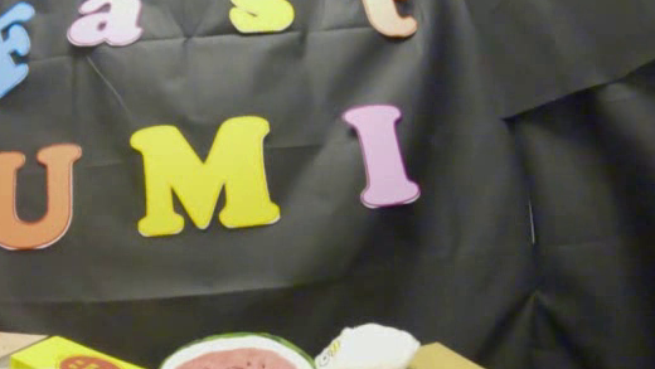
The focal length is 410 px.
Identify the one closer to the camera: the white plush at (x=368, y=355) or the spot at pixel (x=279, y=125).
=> The white plush at (x=368, y=355).
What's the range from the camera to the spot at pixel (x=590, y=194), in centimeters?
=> 86.2 centimetres.
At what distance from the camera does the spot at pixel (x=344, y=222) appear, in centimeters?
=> 101.1 centimetres.
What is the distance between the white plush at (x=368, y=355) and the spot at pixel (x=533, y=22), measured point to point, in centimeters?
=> 105.9 centimetres.
